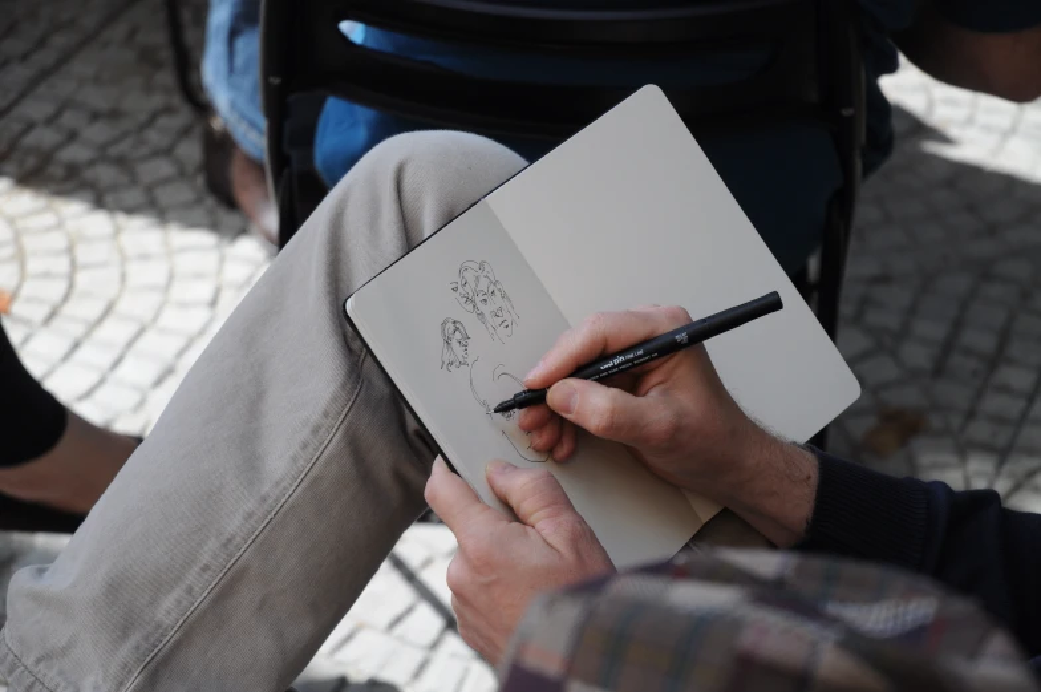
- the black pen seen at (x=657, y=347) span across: 1.0 cm
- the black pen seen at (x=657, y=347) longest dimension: 14.0 cm
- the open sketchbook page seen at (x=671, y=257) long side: 19.6 cm
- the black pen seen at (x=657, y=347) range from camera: 77.4 cm
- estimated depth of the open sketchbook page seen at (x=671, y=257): 85.6 cm
